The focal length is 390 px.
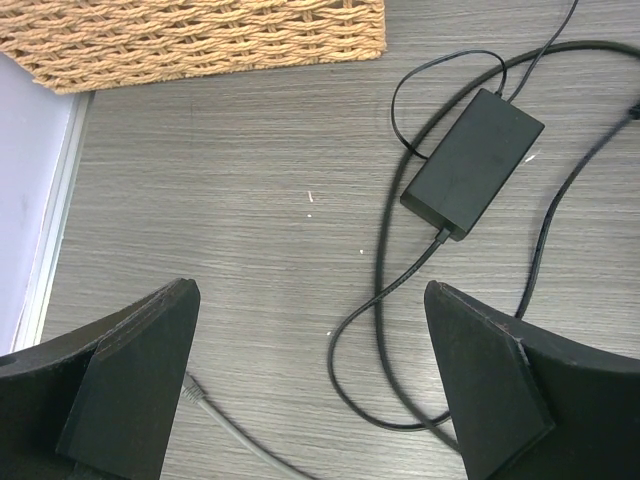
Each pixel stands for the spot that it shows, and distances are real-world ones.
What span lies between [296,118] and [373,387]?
24.4 cm

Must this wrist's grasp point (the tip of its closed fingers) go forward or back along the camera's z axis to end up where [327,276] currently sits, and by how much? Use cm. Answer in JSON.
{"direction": "forward", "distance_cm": 17.9}

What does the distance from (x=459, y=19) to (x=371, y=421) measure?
360 mm

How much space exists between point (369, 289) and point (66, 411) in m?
0.264

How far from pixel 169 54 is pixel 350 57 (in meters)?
0.167

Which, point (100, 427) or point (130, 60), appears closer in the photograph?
point (100, 427)

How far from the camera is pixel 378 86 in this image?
35.9 cm

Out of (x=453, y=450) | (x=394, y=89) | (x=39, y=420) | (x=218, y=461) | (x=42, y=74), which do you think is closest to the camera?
(x=39, y=420)

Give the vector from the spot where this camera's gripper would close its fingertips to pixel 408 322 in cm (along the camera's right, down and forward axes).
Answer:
(7.3, 4.5, 16.1)

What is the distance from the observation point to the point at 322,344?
1.039 ft

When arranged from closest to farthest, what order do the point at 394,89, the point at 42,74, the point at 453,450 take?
the point at 453,450
the point at 394,89
the point at 42,74

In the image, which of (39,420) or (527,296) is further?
(527,296)

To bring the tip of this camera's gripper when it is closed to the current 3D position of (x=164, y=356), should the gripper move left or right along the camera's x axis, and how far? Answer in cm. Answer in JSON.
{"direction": "left", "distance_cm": 4.3}

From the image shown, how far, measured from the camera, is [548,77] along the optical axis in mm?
336

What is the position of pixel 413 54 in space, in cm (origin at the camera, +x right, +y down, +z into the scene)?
(8.5, -17.3, 36.0)

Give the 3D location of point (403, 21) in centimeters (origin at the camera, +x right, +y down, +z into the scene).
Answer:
(7.8, -20.9, 37.0)

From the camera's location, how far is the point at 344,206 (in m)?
0.339

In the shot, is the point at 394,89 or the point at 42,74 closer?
the point at 394,89

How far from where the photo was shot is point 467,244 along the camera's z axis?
1.038ft

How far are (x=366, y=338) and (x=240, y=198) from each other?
165 mm

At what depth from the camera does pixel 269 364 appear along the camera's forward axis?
320 millimetres

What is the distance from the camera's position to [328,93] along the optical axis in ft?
1.197

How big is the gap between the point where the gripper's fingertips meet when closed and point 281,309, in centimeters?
18.5

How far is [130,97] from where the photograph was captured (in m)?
0.399

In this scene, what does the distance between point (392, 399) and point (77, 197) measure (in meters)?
0.347

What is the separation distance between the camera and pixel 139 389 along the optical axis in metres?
0.100

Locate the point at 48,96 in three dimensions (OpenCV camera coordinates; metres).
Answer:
(-0.297, -0.159, 0.423)
